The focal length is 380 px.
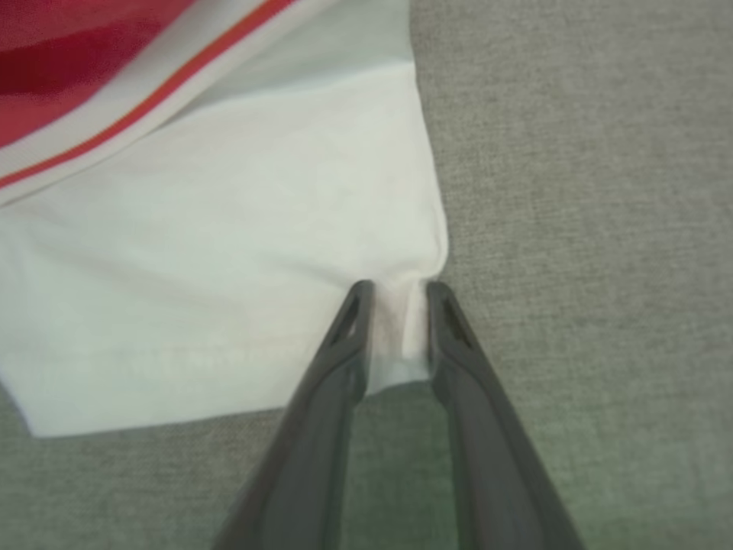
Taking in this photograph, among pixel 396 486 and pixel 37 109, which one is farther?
pixel 37 109

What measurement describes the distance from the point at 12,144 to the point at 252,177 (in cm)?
6.8

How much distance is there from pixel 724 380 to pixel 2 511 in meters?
0.18

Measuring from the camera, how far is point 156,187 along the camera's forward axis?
0.349 feet

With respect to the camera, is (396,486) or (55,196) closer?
(396,486)

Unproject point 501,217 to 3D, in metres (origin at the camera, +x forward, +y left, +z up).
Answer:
(0.097, -0.036, 0.016)

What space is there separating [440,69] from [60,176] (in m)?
0.11

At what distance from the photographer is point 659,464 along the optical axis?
0.08 meters

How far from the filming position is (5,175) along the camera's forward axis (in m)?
0.11

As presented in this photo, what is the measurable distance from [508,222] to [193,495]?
0.336ft

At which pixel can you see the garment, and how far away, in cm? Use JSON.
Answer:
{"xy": [184, 268], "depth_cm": 10.2}

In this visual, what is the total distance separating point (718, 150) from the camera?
95 mm

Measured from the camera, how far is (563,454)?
8.3 centimetres

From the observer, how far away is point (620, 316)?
3.46 inches

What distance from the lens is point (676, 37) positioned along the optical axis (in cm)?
10.6

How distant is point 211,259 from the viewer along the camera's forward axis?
0.10m

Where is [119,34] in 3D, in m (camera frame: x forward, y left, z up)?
(0.095, 0.061, 0.059)
